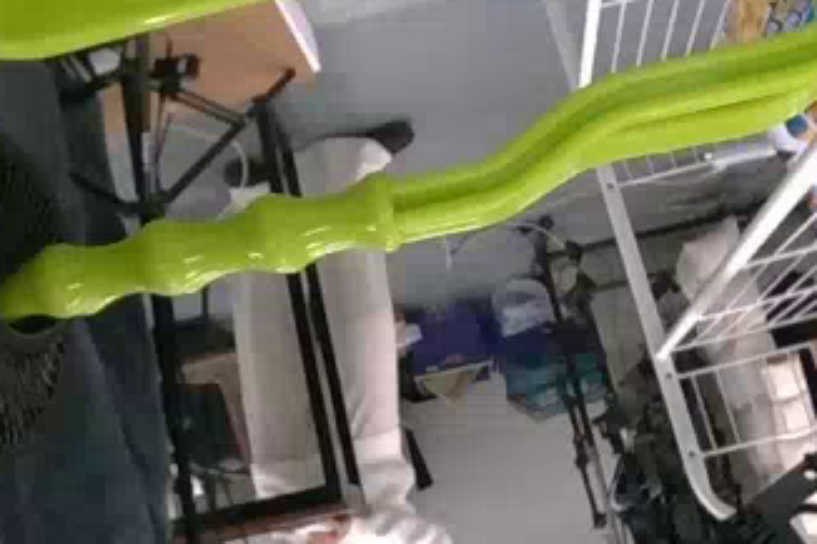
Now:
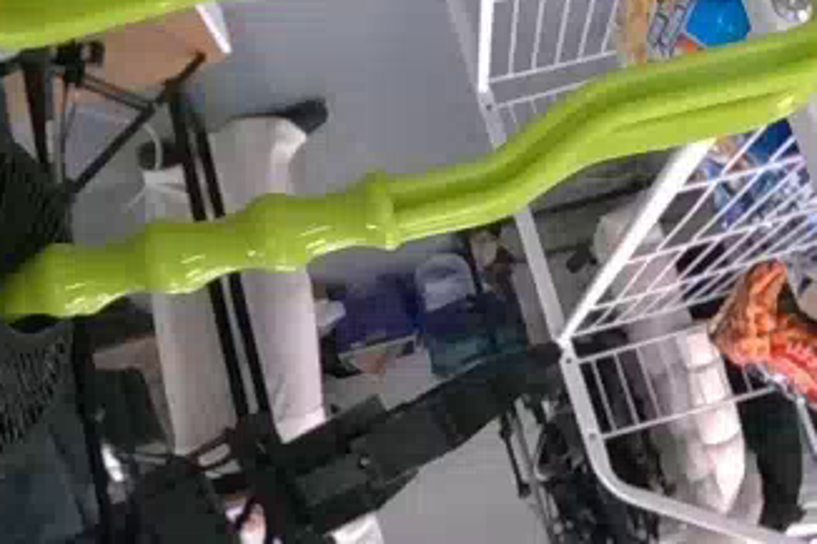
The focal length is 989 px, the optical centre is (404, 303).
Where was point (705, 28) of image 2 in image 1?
out of view
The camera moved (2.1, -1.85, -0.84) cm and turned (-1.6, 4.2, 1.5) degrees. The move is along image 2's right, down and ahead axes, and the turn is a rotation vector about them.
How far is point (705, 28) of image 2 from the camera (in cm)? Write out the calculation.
Match in image 1: out of view, so can't triangulate
Depth by eye ≈ 64.6 cm
